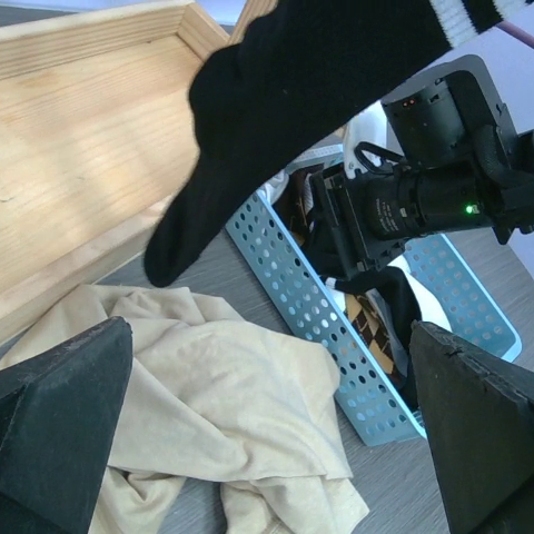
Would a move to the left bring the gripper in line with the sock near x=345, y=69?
No.
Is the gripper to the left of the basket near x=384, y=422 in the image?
Yes.
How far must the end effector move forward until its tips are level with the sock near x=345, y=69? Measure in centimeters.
8 centimeters.
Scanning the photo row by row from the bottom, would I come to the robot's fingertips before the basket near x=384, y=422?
No.
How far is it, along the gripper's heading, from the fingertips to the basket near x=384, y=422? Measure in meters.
0.09 meters.
